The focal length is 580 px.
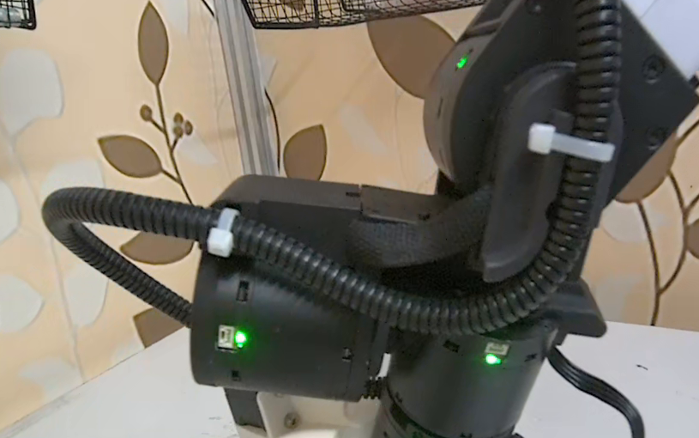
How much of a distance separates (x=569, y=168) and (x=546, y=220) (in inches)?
0.57

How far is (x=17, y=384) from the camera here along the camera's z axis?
23.35 inches

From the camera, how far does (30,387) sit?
23.80 inches

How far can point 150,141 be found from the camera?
737 millimetres

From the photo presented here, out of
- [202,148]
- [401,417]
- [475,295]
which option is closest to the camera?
[475,295]

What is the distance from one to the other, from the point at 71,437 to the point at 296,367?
0.43 m

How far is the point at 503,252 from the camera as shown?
0.16m

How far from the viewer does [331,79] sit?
795 mm

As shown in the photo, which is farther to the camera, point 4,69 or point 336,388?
point 4,69

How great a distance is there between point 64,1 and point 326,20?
0.878 ft

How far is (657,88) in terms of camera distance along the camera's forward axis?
162 millimetres

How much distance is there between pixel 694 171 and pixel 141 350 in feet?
2.16

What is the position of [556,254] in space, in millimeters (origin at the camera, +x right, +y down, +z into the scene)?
(58, 10, 157)

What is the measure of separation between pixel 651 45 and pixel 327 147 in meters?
0.68

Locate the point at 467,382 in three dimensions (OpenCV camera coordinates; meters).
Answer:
(0.040, 0.052, 0.184)

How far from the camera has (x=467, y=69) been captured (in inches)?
6.62

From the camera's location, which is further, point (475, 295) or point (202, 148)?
point (202, 148)

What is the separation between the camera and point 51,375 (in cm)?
62.1

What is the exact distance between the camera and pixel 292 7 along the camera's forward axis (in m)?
0.71

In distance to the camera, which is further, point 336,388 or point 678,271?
point 678,271

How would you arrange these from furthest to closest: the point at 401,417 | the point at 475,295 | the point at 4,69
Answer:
1. the point at 4,69
2. the point at 401,417
3. the point at 475,295

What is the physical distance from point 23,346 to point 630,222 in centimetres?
65.5

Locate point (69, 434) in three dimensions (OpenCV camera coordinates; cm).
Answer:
(-25.2, 18.5, 52.3)
